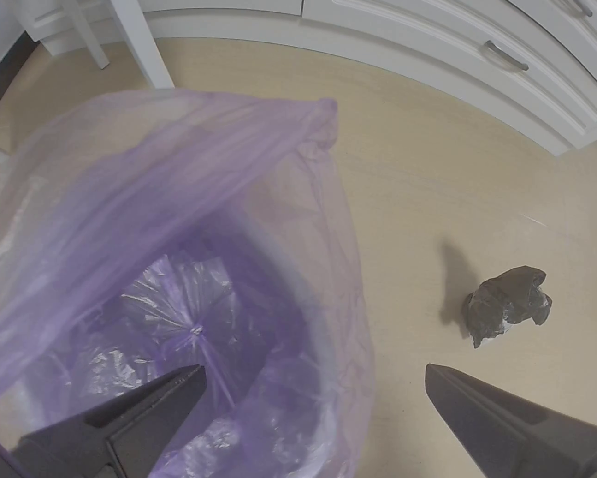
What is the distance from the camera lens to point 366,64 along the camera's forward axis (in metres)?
0.45

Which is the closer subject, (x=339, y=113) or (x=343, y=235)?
(x=343, y=235)

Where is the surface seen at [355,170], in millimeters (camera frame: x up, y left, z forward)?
(117, -97, 397)

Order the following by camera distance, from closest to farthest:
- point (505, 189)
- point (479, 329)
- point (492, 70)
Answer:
point (479, 329) < point (492, 70) < point (505, 189)

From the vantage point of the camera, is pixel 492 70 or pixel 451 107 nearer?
pixel 492 70

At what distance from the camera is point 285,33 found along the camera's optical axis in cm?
41.5

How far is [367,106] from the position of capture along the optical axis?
42.9 cm

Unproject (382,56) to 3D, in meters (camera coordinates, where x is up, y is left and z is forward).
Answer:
(0.391, -0.173, 0.421)

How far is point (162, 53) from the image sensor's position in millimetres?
426

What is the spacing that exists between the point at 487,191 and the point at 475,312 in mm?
276

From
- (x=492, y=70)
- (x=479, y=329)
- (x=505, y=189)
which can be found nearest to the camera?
(x=479, y=329)

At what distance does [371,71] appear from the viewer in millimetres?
450

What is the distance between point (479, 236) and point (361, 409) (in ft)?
1.25

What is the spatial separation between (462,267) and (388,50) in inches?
18.04

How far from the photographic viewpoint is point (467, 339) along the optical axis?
349mm

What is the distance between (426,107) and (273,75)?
32.8 centimetres

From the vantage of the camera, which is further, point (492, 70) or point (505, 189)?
point (505, 189)

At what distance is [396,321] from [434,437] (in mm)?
248

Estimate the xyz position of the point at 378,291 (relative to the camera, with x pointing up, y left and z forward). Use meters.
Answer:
(-0.083, -0.127, 0.359)

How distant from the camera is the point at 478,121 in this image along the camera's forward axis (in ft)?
1.48

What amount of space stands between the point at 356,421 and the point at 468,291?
299 mm

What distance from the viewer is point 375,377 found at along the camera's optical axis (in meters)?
0.33

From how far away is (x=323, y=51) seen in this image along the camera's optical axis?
446mm
